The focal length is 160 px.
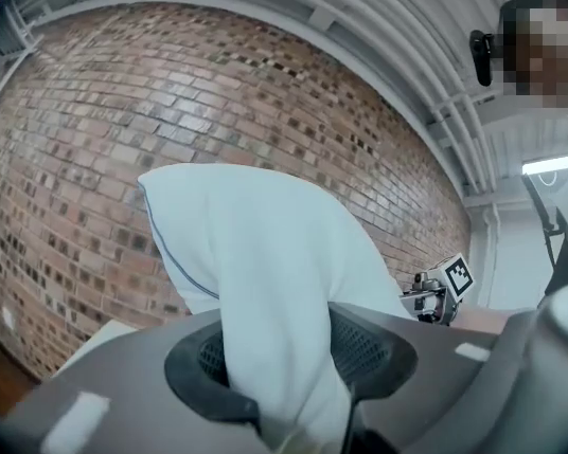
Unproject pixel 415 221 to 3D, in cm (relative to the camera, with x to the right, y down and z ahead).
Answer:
(89.7, -3.8, 90.0)

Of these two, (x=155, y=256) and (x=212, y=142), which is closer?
(x=155, y=256)

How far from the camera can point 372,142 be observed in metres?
0.760

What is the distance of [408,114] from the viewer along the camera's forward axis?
0.982 meters

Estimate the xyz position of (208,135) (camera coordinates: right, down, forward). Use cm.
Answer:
(-25.8, -31.0, 47.4)

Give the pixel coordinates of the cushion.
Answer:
(266, 311)

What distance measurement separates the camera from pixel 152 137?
0.403 m

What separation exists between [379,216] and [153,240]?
95.9 centimetres

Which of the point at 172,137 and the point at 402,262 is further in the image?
the point at 402,262

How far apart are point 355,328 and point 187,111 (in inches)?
27.76

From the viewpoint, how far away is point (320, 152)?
62.9 cm

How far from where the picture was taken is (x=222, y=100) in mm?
487

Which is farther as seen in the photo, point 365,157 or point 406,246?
point 406,246

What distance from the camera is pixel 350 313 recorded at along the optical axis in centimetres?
8.6

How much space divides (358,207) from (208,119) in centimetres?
71.4

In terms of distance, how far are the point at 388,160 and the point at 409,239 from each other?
1.695ft

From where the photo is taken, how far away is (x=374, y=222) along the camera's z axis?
731mm

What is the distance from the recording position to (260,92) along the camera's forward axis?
0.540 meters
